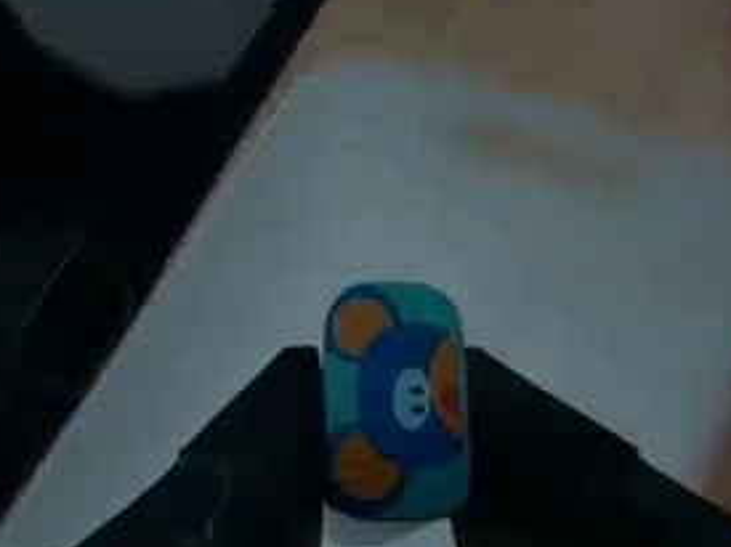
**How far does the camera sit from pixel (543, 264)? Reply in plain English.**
From the lens, pixel (543, 264) is about 283 mm away.

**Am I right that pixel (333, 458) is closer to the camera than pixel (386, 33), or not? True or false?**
True

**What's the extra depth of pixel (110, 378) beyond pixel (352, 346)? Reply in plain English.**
Relative to the camera, pixel (110, 378) is deeper than pixel (352, 346) by 132 mm.

